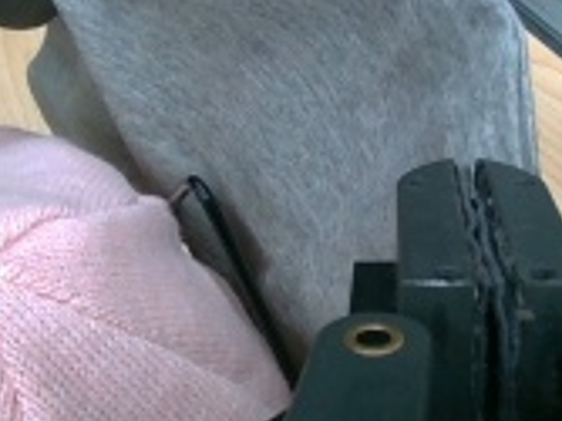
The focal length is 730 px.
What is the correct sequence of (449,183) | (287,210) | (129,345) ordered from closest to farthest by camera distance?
(449,183) < (129,345) < (287,210)

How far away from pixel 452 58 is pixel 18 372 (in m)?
0.089

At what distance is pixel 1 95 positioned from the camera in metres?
0.409

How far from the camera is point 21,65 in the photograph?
41.8cm

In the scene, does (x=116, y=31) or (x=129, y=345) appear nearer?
(x=129, y=345)

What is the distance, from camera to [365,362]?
0.066 metres

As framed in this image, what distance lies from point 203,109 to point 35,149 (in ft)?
0.130

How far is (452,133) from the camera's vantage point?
0.121 metres

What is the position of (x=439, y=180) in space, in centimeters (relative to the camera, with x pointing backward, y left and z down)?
(-10.4, -2.3, -0.4)

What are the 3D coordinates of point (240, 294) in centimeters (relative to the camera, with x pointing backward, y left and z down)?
(-18.5, 0.9, 2.0)

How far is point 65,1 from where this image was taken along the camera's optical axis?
7.17 inches

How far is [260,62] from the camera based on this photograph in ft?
0.539

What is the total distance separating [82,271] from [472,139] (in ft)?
0.252

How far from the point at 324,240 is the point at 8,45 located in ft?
1.051

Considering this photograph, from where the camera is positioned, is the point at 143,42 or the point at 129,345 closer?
the point at 129,345

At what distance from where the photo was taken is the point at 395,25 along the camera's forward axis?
133 millimetres

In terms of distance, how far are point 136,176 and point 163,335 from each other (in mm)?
57

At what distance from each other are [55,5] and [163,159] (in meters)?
0.046

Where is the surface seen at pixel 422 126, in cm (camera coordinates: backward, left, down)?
(-13.0, -2.6, -1.5)

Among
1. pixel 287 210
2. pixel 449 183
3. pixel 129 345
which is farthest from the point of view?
pixel 287 210

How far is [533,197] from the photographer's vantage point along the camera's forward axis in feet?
0.303

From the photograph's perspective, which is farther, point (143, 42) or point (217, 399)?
point (143, 42)

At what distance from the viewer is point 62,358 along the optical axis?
13.6 centimetres
